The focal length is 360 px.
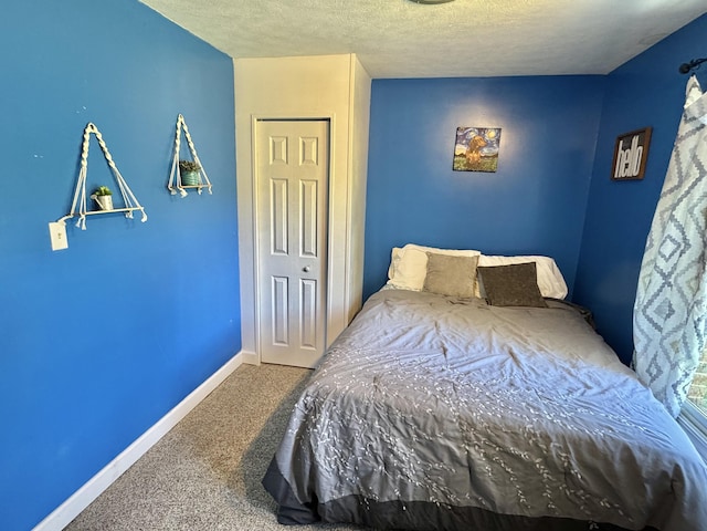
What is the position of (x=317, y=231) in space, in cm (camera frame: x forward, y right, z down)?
(285, -28, -27)

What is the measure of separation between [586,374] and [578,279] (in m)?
1.54

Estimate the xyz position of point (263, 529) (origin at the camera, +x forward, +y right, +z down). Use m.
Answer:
(1.58, -0.40, 1.16)

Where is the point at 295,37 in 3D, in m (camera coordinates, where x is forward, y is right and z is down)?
(2.21, -0.36, -1.40)

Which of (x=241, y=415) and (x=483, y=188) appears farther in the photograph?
(x=483, y=188)

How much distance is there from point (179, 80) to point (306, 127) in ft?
2.93

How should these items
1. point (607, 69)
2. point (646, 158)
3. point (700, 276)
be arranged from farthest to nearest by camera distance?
point (607, 69)
point (646, 158)
point (700, 276)

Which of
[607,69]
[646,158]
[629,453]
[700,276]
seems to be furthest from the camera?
[607,69]

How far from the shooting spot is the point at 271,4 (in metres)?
1.81

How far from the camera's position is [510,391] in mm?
1535

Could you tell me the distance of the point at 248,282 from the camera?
9.81 ft

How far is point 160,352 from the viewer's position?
2.12 m

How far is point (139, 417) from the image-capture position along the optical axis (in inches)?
78.6

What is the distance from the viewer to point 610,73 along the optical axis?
2670 mm

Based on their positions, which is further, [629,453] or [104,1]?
[104,1]

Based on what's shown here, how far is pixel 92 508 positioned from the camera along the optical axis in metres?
1.67

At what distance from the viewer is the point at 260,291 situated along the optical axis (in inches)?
118

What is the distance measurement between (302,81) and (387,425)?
234cm

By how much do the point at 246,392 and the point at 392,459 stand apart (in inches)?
60.5

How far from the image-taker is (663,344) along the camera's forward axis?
1.73m

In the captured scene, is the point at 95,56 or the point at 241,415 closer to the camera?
the point at 95,56

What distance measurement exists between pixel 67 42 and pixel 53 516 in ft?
6.52

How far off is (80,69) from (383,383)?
6.16 feet
